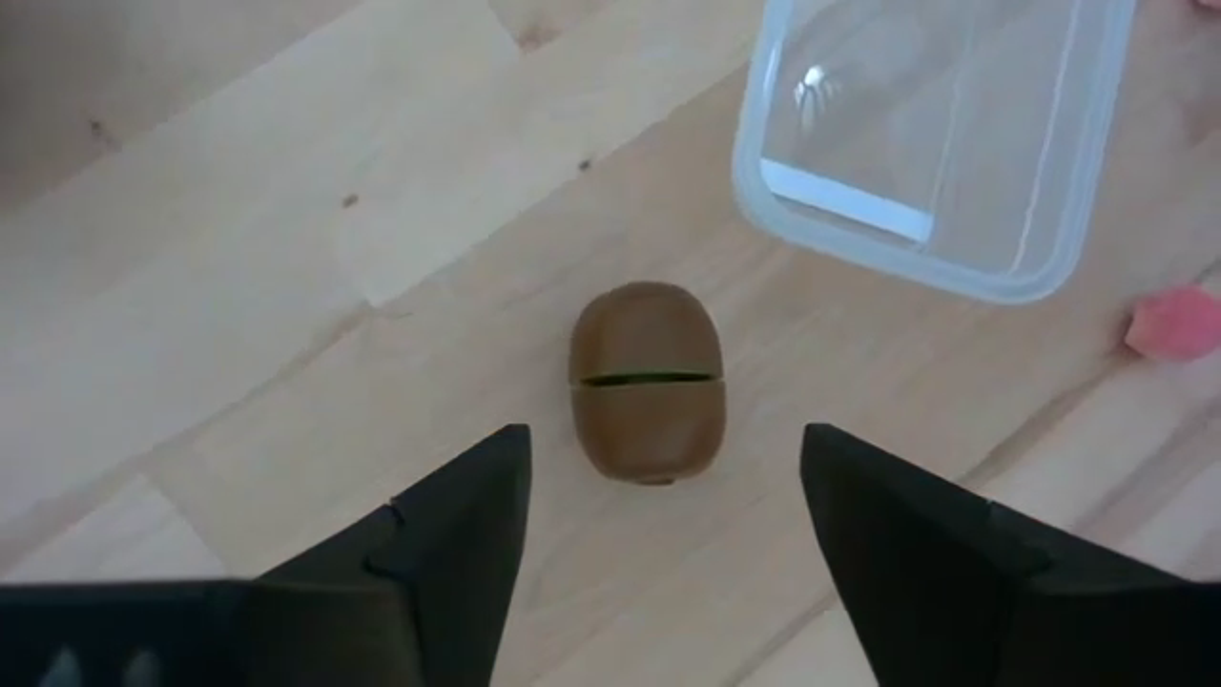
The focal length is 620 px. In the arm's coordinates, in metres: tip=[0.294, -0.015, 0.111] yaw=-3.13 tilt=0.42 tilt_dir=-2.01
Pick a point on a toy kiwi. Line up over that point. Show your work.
Toy kiwi: pixel (645, 369)
Where the gripper would land: (599, 418)
Error right in the picture ≈ 0.013 m
Error up in the picture ≈ 0.015 m
Picture right, in the arm's axes = (cos(yaw), sin(yaw)) = (cos(-3.13), sin(-3.13)) = (-1.000, -0.012)
Picture up, in the arm's axes = (-sin(yaw), cos(yaw)) = (0.012, -1.000)
Move = error right × picture right + error up × picture up = 0.013 × (-1.000, -0.012) + 0.015 × (0.012, -1.000) = (-0.013, -0.015) m
New position = tip + move = (0.294, -0.015) + (-0.013, -0.015) = (0.281, -0.030) m
Distance to move = √((-0.013)² + (-0.015)²) = 0.01985 m
Already lined up (within 0.02 m)? 0.01985 < 0.02, so yes
